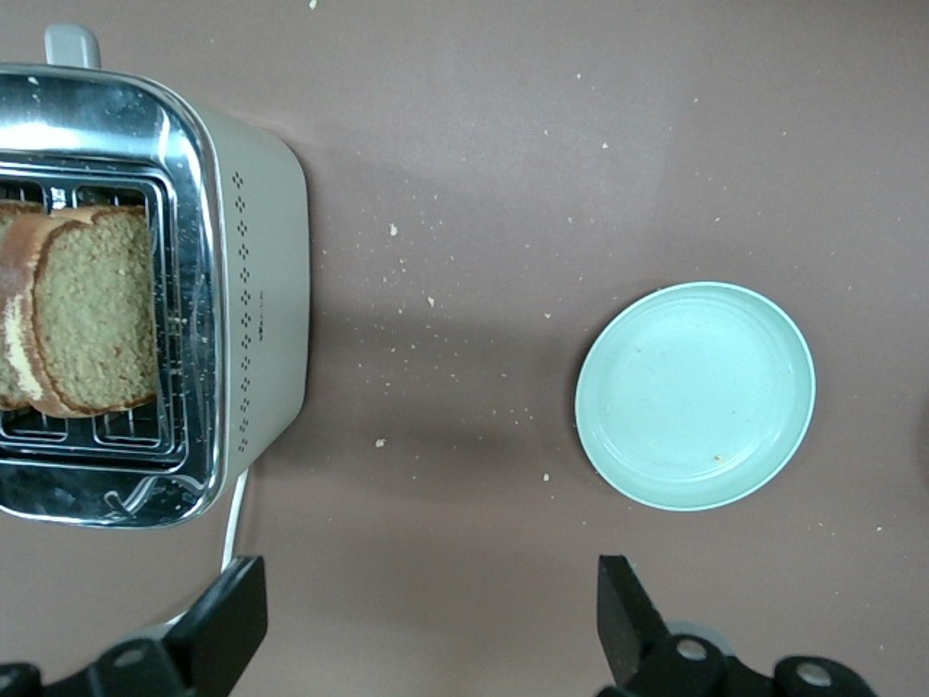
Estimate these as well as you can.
Pushing the toast slice located at 79,325 from its right side in the image, would it travel toward the middle or the edge of the photo? -> the edge
If the image were rotated a full 360 degrees, which side would the toaster located at 92,137 be on, right or left? -> left
